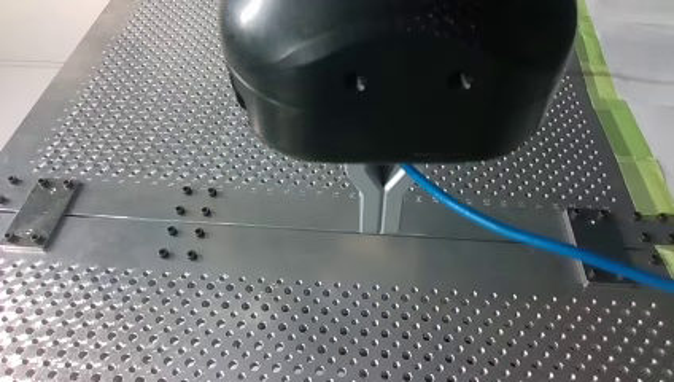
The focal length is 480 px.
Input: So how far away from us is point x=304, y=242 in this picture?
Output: ~53.4 centimeters
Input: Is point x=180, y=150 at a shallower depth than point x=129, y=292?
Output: No
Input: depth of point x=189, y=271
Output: ~50.9 centimeters
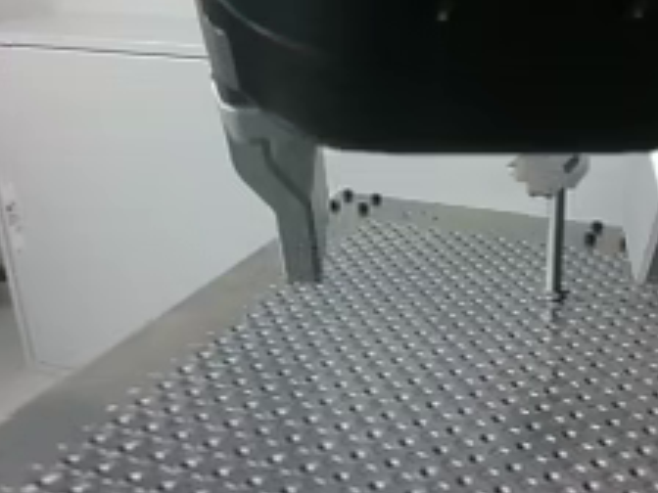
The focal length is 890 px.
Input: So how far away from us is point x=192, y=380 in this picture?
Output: ~56.2 centimeters
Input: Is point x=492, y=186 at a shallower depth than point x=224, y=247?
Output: Yes
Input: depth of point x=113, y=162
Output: ~162.0 centimeters
